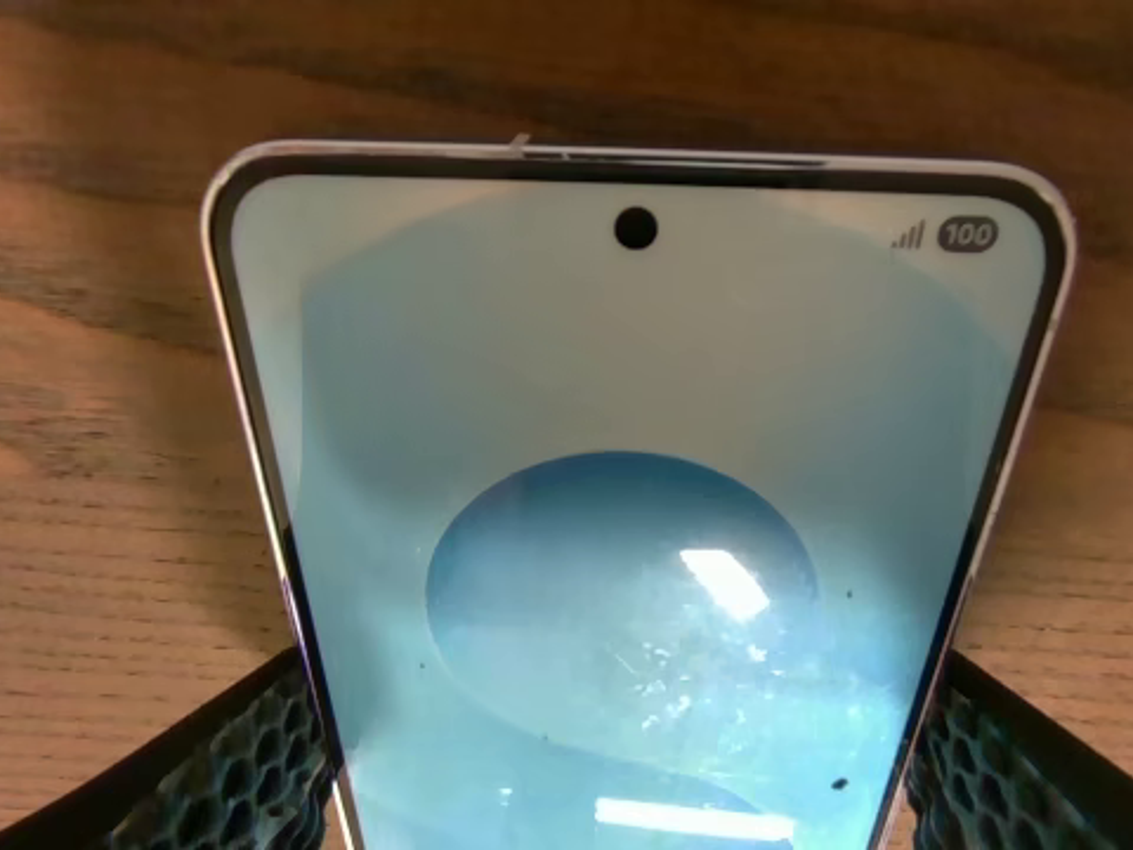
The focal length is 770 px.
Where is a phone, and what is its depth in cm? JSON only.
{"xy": [638, 376], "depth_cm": 6.6}
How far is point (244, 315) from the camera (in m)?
0.066
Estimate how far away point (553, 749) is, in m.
0.088
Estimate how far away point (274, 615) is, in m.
0.091
